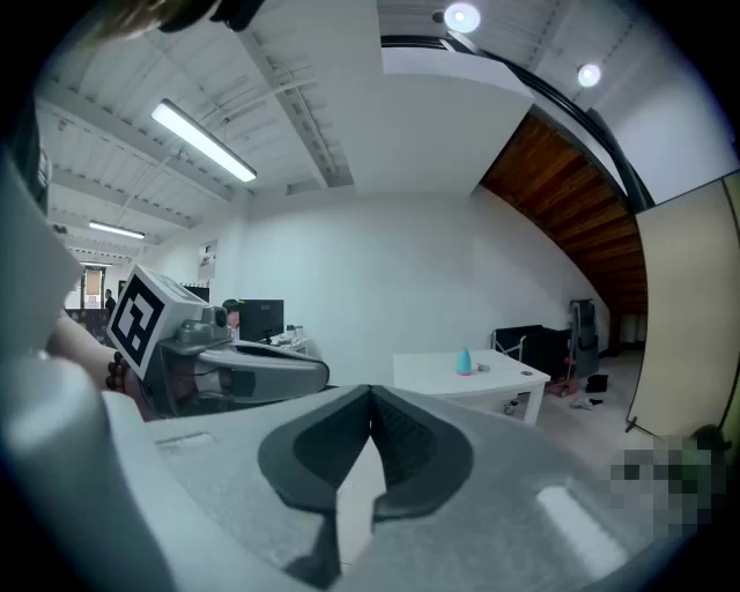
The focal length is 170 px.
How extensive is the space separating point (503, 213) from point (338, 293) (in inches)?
90.32

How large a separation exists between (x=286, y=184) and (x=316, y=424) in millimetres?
2860

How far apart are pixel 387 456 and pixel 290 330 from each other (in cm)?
185.5

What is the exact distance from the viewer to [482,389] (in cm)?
63.0

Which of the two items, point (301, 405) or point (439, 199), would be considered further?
point (439, 199)

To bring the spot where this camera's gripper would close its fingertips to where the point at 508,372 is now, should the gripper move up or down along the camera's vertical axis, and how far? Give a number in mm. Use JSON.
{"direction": "down", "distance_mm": 343}

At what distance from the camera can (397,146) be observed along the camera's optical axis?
4.014ft

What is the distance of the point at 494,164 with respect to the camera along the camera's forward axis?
1.504m

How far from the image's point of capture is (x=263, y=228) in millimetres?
2085

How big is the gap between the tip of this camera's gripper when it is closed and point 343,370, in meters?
2.016

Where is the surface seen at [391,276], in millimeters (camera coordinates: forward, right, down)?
(1902, 211, -222)

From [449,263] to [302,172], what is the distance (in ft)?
7.057

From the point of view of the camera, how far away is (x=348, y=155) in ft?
4.360

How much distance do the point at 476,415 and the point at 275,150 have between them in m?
2.462

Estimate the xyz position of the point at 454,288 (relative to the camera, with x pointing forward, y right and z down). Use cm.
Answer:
(183.1, 91.7, -9.6)

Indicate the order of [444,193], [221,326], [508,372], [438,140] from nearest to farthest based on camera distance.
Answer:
[221,326]
[508,372]
[438,140]
[444,193]

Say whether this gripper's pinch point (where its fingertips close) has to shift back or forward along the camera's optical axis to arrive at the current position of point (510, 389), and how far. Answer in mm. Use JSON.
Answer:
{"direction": "forward", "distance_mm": 490}

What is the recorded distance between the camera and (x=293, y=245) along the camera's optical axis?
6.657ft

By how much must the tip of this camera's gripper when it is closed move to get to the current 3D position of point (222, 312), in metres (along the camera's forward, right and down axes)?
(0.036, -0.142, -0.037)

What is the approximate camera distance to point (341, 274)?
1.956 meters

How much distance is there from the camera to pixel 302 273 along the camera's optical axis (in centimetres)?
200.5

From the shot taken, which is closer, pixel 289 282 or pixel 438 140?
pixel 438 140

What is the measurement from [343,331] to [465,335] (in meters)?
1.369

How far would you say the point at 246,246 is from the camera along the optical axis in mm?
2101

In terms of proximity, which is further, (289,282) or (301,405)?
(289,282)

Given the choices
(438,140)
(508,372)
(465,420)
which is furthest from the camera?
(438,140)

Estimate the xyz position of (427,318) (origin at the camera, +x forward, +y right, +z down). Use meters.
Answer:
(1.851, 0.600, 0.234)
